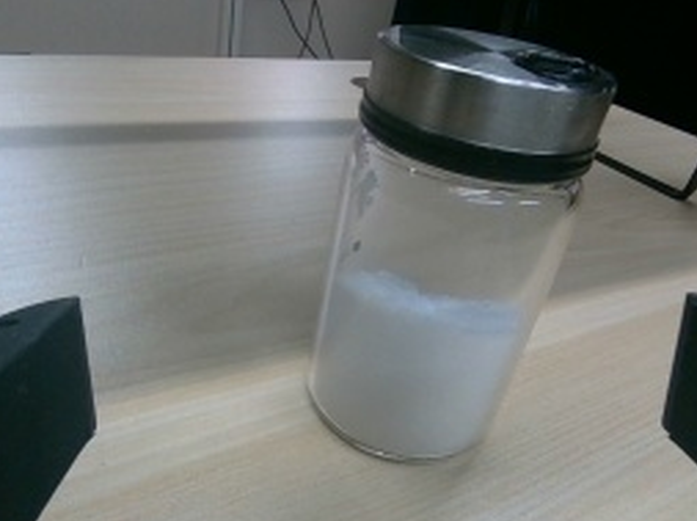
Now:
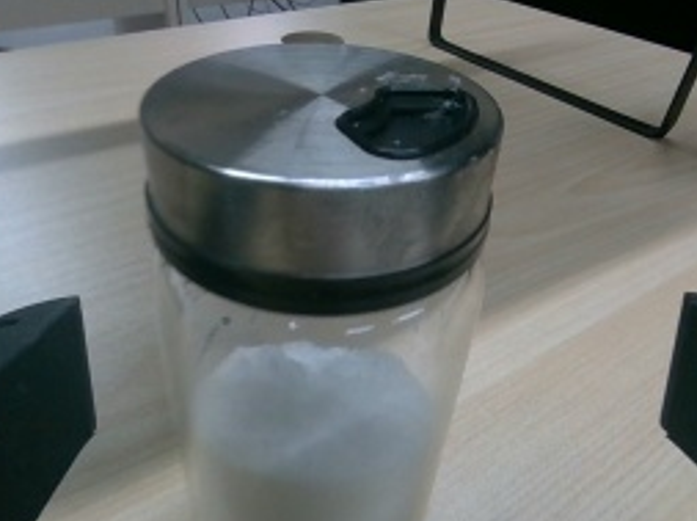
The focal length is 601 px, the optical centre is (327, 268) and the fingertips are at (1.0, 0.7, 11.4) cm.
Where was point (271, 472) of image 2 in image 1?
[410, 318]
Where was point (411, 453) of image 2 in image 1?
[506, 344]
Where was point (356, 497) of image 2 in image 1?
[461, 366]
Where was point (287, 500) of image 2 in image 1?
[413, 346]
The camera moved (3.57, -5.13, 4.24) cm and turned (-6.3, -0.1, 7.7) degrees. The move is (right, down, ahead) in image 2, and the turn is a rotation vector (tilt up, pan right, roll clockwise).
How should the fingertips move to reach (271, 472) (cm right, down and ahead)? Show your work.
In image 1: (410, 318)
Lens distortion: small
Without the rotation = (410, 318) rotated by (6.3, 0.1, -7.7) degrees = (412, 240)
Shift in y = 240 − 472 = -232 px
Pixels from centre = 240 − 268 = -28 px
Depth = (focal length × move down − pixels from centre × move ahead) ÷ shift = (601 × (-5.13) − (-28) × 4.24) ÷ (-232) = (-3083.13 − (-118.72)) ÷ (-232) = -2964.41 ÷ (-232) = 12.8 cm
Right of the camera = (x − centre x) × depth ÷ focal length = (271 − 327) × 12.8 ÷ 601 = -1.2 cm
Down from the camera = (y − centre y) × depth ÷ focal length = (472 − 268) × 12.8 ÷ 601 = 4.3 cm
Offset = (right, down, depth) − fingertips = (-1.2, 4.3, 12.8) − (1.0, 0.7, 11.4) = (-2.2, 3.6, 1.4) cm
Between the fingers? no
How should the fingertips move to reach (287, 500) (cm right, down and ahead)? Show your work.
In image 1: (413, 346)
Lens distortion: small
Without the rotation = (413, 346) rotated by (6.3, 0.1, -7.7) degrees = (419, 268)
Shift in y = 268 − 500 = -232 px
Pixels from centre = 268 − 268 = 0 px
Depth = (focal length × move down − pixels from centre × move ahead) ÷ shift = (601 × (-5.13) − 0 × 4.24) ÷ (-232) = (-3083.13 − 0) ÷ (-232) = -3083.13 ÷ (-232) = 13.3 cm
Right of the camera = (x − centre x) × depth ÷ focal length = (287 − 327) × 13.3 ÷ 601 = -0.9 cm
Down from the camera = (y − centre y) × depth ÷ focal length = (500 − 268) × 13.3 ÷ 601 = 5.1 cm
Offset = (right, down, depth) − fingertips = (-0.9, 5.1, 13.3) − (1.0, 0.7, 11.4) = (-1.9, 4.4, 1.9) cm
Between the fingers? no
